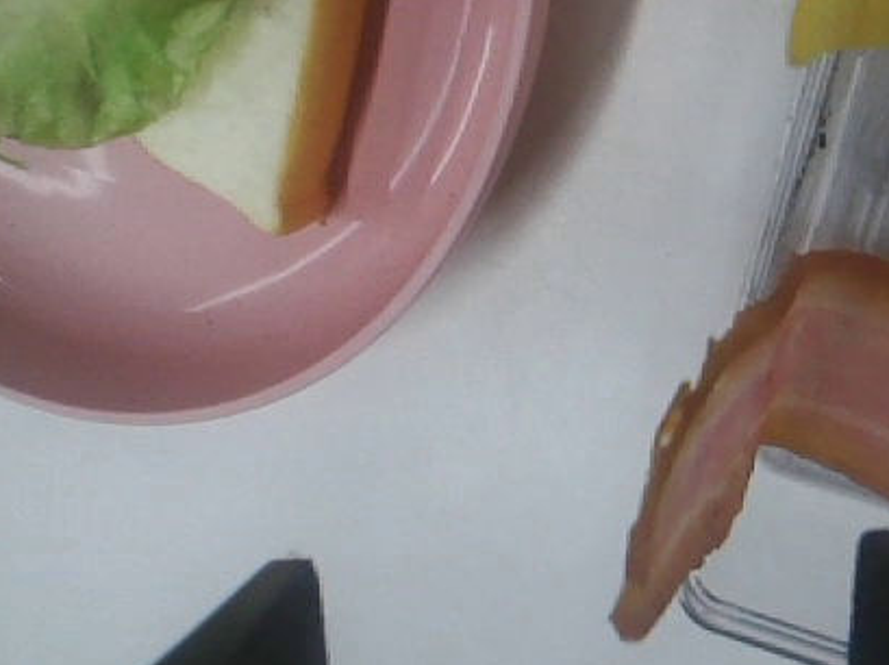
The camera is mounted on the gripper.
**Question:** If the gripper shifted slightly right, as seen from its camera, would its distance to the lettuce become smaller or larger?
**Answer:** larger

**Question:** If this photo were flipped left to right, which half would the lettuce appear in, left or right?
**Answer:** right

